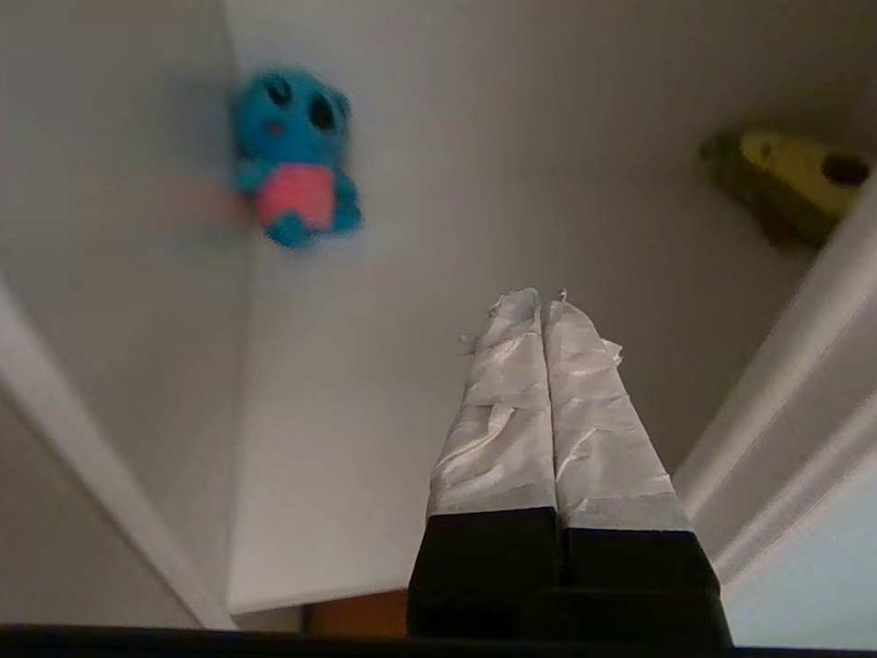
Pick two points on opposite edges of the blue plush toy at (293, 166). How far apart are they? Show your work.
Physical size ≈ 21.1 cm
Opposite edges: (283, 67), (302, 248)
Size in pixels = √((302 - 283)² + (248 - 67)²) = 182 px
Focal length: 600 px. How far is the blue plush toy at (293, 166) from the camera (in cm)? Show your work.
Distance = focal length · physical size / size in pixels = 600 · 21.1 / 182 = 69.6 cm
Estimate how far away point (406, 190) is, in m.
0.806
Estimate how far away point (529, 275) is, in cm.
69.0
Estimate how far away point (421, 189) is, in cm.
81.0
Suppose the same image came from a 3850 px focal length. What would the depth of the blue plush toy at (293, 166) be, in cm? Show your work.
Distance = focal length · physical size / size in pixels = 3850 · 21.1 / 182 = 446.3 cm
